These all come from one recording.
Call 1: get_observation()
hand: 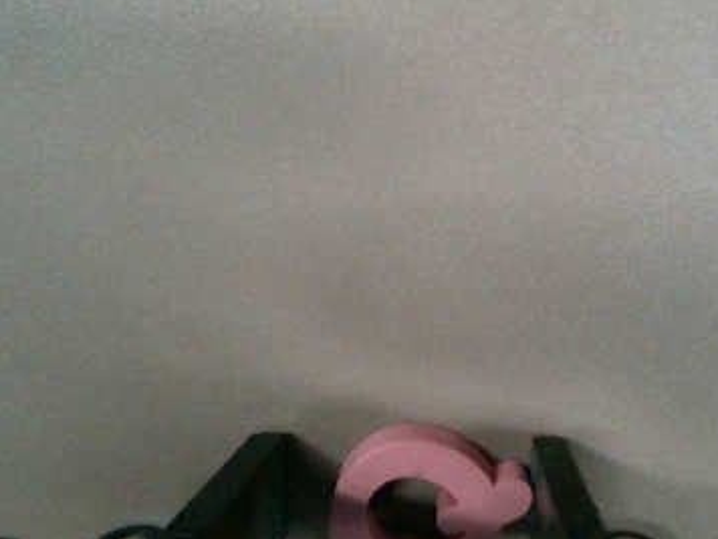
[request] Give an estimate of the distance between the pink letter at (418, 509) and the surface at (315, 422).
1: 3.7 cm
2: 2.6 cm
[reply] 2
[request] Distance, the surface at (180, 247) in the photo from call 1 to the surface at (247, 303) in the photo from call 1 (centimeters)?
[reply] 1.6 cm.
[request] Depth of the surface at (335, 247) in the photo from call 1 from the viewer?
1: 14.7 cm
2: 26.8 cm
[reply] 1
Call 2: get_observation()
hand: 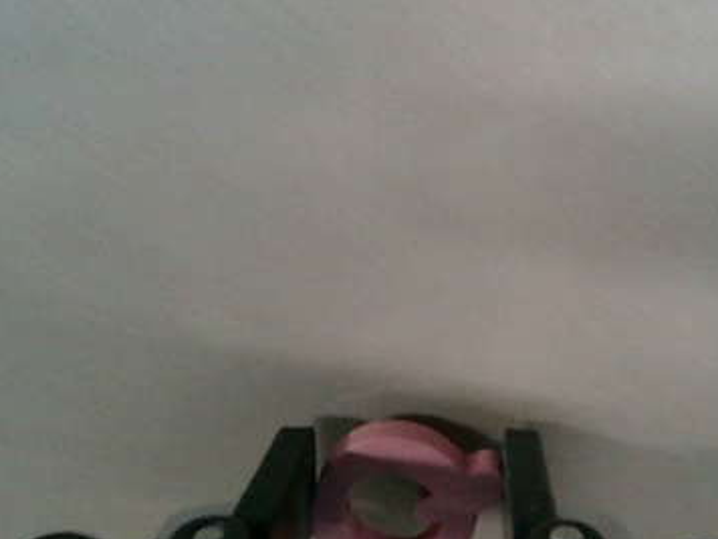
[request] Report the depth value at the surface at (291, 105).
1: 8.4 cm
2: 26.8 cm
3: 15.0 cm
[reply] 3
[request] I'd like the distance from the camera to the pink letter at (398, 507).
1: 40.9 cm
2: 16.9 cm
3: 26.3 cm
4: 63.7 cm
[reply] 2
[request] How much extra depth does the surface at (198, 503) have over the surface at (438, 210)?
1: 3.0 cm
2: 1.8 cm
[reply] 1
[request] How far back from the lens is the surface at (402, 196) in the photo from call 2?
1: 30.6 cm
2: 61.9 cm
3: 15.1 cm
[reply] 3
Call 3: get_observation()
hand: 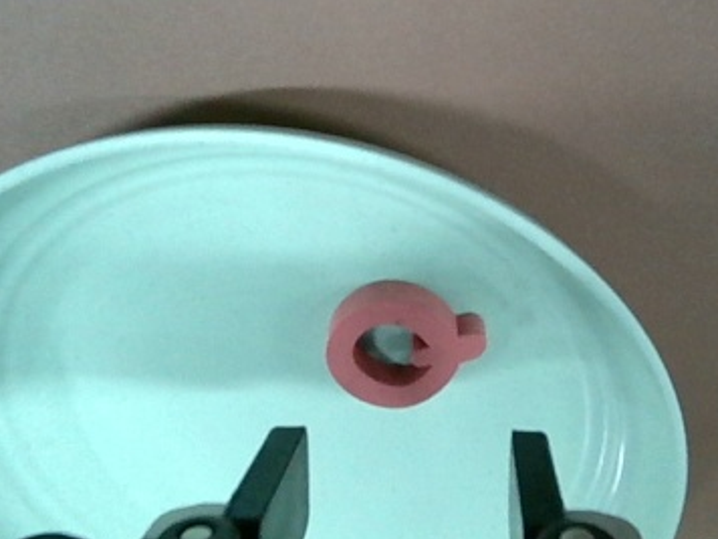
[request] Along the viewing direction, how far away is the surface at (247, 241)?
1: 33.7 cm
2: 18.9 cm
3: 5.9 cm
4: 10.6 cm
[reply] 2
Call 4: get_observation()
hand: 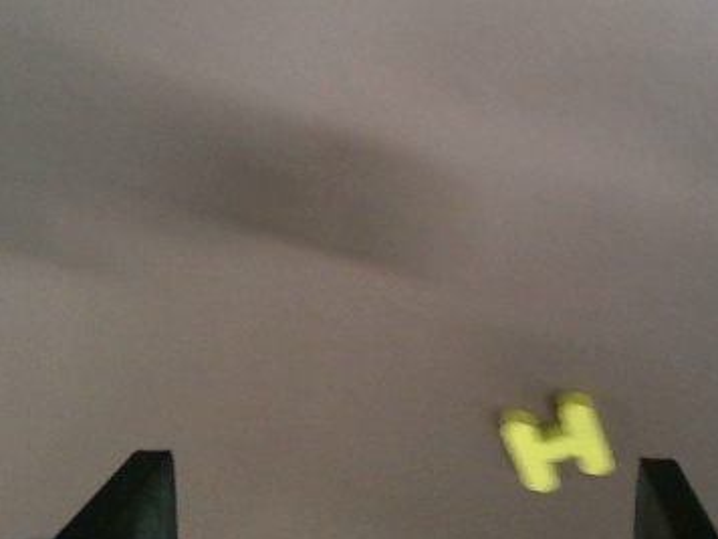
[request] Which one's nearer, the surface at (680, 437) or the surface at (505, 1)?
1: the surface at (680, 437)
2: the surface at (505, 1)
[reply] 2
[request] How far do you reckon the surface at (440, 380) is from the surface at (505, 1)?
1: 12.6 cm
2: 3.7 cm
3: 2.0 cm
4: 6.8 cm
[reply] 1
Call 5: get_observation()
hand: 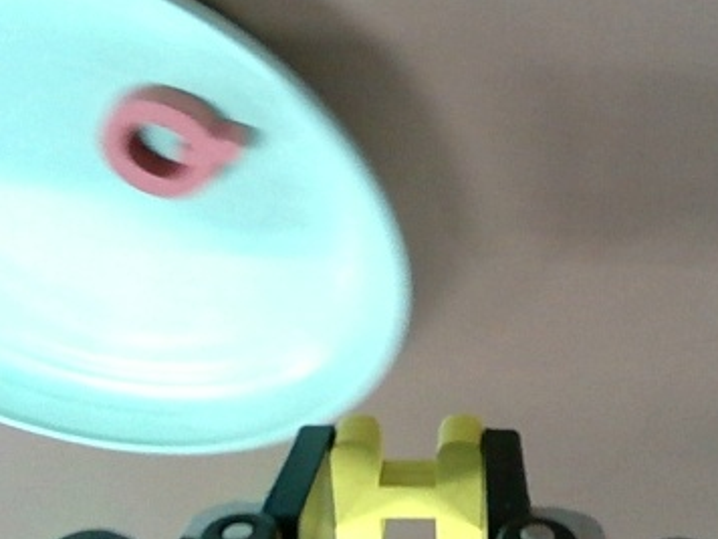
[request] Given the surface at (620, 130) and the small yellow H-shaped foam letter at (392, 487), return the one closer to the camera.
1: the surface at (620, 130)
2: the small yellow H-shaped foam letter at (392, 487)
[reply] 2
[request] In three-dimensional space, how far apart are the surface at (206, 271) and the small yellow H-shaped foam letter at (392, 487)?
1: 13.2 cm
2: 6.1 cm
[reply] 1
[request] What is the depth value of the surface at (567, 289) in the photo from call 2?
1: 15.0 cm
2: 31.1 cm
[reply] 1
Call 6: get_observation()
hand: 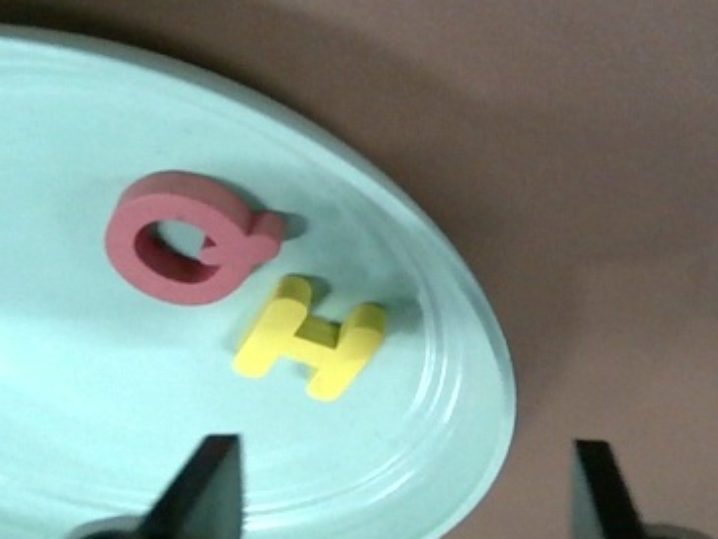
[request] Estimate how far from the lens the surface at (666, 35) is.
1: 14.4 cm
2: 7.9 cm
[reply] 1
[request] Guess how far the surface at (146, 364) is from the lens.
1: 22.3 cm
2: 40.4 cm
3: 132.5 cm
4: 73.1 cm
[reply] 1
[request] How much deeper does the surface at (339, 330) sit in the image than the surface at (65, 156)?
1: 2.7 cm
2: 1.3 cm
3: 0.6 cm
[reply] 1
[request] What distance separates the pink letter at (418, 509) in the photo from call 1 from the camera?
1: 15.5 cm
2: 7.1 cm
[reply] 1
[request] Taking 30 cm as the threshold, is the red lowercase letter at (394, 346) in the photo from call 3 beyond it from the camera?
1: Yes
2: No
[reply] 2
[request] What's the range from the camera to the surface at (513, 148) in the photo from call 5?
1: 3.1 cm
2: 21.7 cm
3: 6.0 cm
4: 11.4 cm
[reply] 2
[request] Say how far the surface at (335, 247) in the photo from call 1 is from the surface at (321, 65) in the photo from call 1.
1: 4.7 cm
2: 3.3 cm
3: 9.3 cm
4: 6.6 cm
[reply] 2
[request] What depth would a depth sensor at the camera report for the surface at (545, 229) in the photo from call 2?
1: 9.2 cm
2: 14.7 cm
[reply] 2
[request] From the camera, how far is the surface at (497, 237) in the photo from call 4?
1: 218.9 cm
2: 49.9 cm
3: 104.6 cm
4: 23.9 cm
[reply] 4
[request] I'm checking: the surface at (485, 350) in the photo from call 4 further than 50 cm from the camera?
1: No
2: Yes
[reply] 1
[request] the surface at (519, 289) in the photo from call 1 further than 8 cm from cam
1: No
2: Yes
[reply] 2
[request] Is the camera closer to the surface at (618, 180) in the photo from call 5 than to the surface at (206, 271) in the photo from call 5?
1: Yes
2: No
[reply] 1
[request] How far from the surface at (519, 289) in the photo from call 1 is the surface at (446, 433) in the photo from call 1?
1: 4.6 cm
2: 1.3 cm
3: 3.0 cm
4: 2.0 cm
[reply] 3
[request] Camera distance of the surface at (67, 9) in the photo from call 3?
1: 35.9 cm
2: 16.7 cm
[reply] 2
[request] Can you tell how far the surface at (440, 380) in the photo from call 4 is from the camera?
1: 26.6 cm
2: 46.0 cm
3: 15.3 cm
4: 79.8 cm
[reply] 1
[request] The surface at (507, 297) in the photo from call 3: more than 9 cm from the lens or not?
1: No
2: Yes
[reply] 2
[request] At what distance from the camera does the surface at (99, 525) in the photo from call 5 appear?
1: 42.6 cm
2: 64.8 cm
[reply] 1
